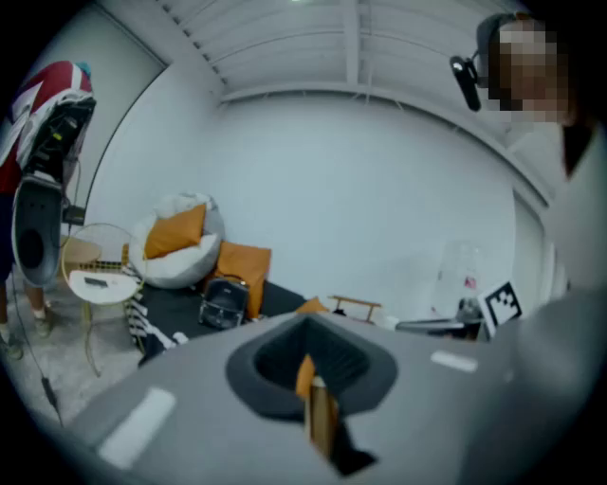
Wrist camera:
camera to the backpack at (225,304) distance pls
Report lengths in cm. Write 'unknown' for anything that's not in the picture.
71.7
What's the distance from my viewpoint to the point at (358,129), in cm?
112.9
